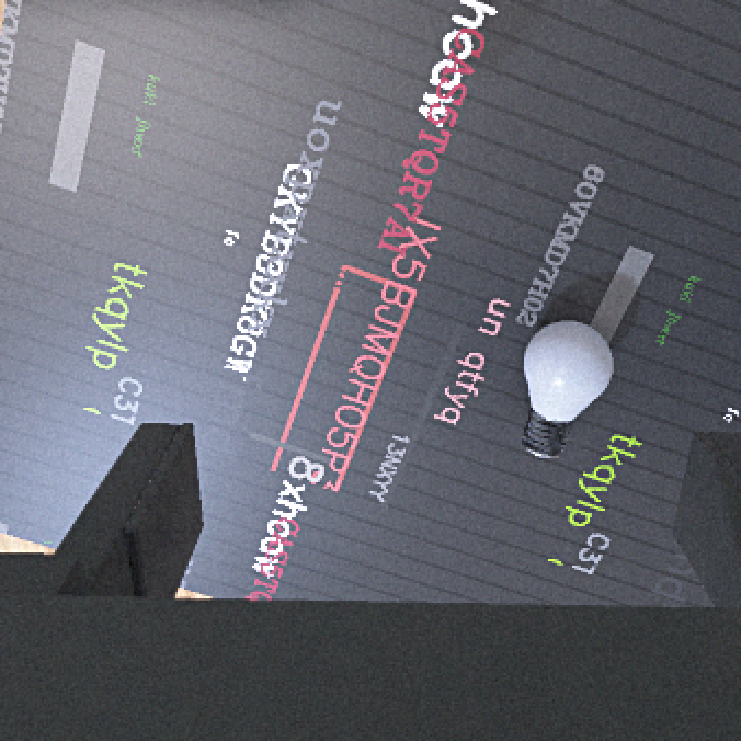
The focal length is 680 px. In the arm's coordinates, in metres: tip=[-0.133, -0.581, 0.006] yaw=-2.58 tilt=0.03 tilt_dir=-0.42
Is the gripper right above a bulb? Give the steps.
Bulb: at (562, 382)
Going straight down, the gripper lands at: (424, 302)
Offset right in the picture ≈ 0.040 m
Offset up in the picture ≈ -0.016 m
Picture right, in the arm's axes = (cos(yaw), sin(yaw)) = (cos(-2.58), sin(-2.58)) = (-0.846, -0.533)
Picture up, in the arm's axes = (-sin(yaw), cos(yaw)) = (0.533, -0.846)
Move = offset right × picture right + offset up × picture up = 0.040 × (-0.846, -0.533) + (-0.016) × (0.533, -0.846) = (-0.042, -0.008) m
Target = tip + move = (-0.133, -0.581) + (-0.042, -0.008) = (-0.175, -0.589) m
Distance to move = √((-0.042)² + (-0.008)²) = 0.043 m
Lined up (within 0.02 m)? 0.043 ≥ 0.02, so no
